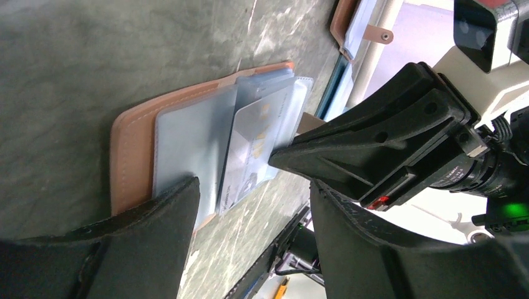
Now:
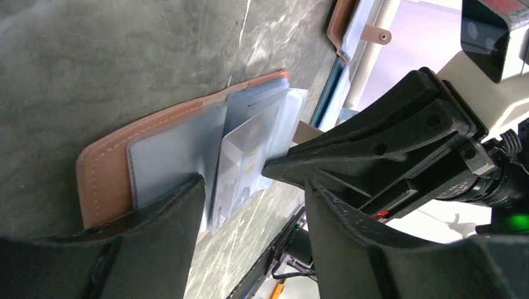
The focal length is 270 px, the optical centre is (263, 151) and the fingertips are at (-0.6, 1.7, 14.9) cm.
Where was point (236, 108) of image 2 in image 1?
[245, 90]
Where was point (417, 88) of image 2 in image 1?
[414, 78]
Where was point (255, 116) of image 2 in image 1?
[264, 97]
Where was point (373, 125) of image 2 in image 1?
[374, 113]
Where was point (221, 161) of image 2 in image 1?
[232, 140]
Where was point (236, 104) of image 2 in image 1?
[245, 87]
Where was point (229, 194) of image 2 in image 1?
[238, 174]
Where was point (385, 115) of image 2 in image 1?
[384, 104]
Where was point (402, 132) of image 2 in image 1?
[402, 120]
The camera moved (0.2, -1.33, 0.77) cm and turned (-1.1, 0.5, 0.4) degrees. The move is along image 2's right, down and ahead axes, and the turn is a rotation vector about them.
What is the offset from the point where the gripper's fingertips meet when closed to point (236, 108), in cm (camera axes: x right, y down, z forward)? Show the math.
Match in image 1: (245, 90)
Lens distortion: small
Without the rotation = (245, 90) rotated by (1.1, -0.5, -0.4) degrees = (242, 85)
Parallax in y = 85 - 108 = -23 px
Pixels from centre = 85 - 151 = -66 px
Depth = (focal length * move down - pixels from centre * move ahead) / parallax = (270 * (-1.33) - (-66) * 0.77) / (-23) = (-359.1 - (-50.82)) / (-23) = -308.28 / (-23) = 13.4 cm
Right of the camera = (x - centre x) * depth / focal length = (236 - 263) * 13.4 / 270 = -1.3 cm
Down from the camera = (y - centre y) * depth / focal length = (108 - 151) * 13.4 / 270 = -2.1 cm
Offset = (right, down, depth) - fingertips = (-1.3, -2.1, 13.4) - (-0.6, 1.7, 14.9) = (-0.7, -3.8, -1.5) cm
Would closing now pinch that exact spot? no
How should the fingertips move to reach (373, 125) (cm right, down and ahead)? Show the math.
Match in image 1: (374, 113)
Lens distortion: small
Without the rotation = (374, 113) rotated by (1.1, -0.5, -0.4) degrees = (371, 107)
Parallax in y = 107 - 125 = -18 px
Pixels from centre = 107 - 151 = -44 px
Depth = (focal length * move down - pixels from centre * move ahead) / parallax = (270 * (-1.33) - (-44) * 0.77) / (-18) = (-359.1 - (-33.88)) / (-18) = -325.22 / (-18) = 18.1 cm
Right of the camera = (x - centre x) * depth / focal length = (373 - 263) * 18.1 / 270 = 7.4 cm
Down from the camera = (y - centre y) * depth / focal length = (125 - 151) * 18.1 / 270 = -1.7 cm
Offset = (right, down, depth) - fingertips = (7.4, -1.7, 18.1) - (-0.6, 1.7, 14.9) = (8.0, -3.4, 3.2) cm
Would closing now pinch that exact spot? no
